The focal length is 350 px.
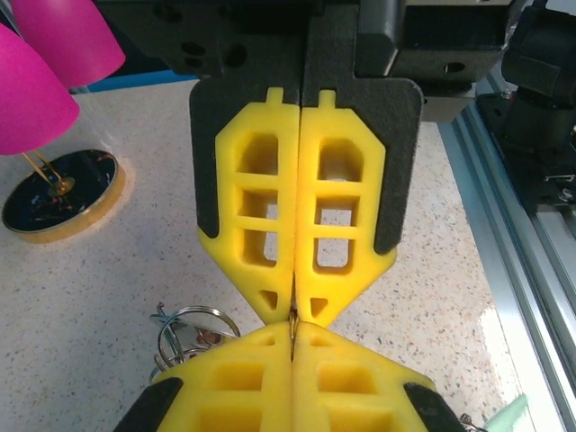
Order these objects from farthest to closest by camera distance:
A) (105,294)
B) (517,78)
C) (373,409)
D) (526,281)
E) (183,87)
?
(183,87), (105,294), (517,78), (526,281), (373,409)

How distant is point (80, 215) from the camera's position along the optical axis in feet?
1.376

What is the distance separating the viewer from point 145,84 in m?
0.670

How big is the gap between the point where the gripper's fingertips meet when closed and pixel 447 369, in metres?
0.225

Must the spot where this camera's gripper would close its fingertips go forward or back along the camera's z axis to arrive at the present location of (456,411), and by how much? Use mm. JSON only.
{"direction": "forward", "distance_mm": 153}

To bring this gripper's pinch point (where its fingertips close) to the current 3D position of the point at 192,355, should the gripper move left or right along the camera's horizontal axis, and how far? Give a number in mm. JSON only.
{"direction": "left", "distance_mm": 85}

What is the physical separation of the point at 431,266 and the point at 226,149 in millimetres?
287

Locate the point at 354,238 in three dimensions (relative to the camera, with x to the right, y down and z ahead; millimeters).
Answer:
(16, 6, 84)

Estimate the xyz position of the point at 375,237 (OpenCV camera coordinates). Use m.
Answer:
(0.021, 0.005, 0.083)

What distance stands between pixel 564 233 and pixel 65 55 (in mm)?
513

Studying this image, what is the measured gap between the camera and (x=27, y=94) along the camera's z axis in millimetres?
280

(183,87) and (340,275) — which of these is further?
(183,87)

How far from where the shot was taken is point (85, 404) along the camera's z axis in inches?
11.48

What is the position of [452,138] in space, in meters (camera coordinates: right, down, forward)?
(0.204, -0.096, 0.432)

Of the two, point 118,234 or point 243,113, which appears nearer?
point 243,113

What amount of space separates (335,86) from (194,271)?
319 millimetres

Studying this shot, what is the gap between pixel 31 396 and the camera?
30.4cm

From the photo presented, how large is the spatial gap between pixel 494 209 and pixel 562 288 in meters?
0.095

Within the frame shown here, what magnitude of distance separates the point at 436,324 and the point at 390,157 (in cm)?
25.4

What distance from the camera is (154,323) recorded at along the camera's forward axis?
33.1 cm

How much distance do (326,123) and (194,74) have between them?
57 millimetres

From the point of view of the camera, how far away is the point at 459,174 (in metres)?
0.392

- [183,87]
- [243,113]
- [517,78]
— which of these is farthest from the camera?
[183,87]

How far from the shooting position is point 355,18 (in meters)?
0.072

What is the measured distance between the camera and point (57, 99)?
30.2 cm

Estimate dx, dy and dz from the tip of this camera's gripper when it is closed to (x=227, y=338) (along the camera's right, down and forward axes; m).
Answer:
(-0.055, 0.074, 0.215)

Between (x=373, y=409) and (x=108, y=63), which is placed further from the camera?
(x=108, y=63)
